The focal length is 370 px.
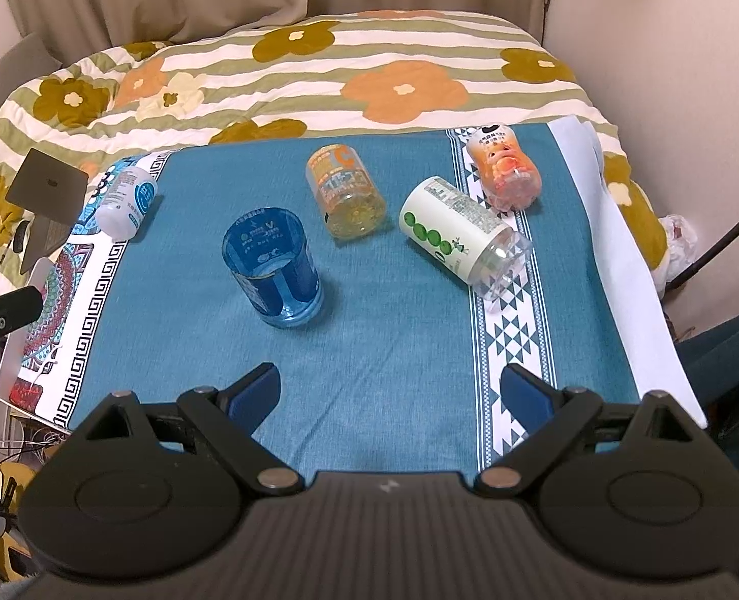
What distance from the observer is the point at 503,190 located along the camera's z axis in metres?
0.34

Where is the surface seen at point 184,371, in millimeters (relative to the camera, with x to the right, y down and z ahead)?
(-172, 68, 319)

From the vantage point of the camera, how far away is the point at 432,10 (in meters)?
1.06

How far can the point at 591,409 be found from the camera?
0.07 m

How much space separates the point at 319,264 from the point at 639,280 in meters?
0.29

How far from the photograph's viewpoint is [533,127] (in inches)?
17.37

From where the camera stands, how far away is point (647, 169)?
2.416ft

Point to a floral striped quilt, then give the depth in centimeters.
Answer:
[307,68], 86.7 centimeters

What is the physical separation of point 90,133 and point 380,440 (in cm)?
124.3

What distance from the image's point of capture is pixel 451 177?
40.2 centimetres

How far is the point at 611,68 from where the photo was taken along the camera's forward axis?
764 millimetres

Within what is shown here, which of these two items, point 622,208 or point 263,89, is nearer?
point 622,208

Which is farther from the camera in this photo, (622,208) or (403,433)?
(622,208)

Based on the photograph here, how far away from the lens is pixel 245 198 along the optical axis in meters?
0.41

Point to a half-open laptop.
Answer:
(45, 190)

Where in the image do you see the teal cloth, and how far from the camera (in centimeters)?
[383,322], 32.8 centimeters

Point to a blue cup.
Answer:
(274, 270)

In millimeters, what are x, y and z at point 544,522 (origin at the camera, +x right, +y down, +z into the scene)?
(25, 34, 45)

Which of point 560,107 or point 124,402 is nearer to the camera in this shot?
point 124,402

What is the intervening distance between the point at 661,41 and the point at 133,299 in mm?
1129

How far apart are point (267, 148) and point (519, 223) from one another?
0.32 metres
